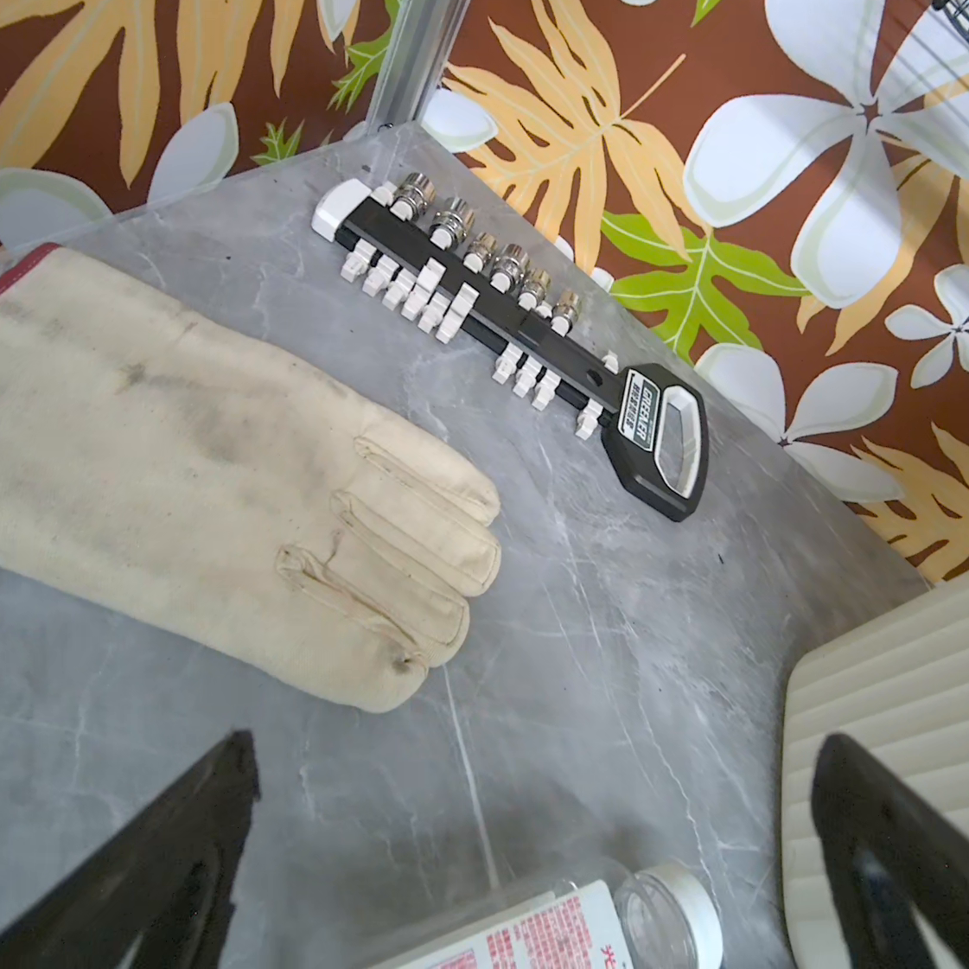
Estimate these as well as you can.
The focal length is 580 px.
1. Is a right pan the correct fix for the beige glove being off-centre?
no
2. Which side edge, right or left, could the beige glove reach only after the longer sideways trip?
right
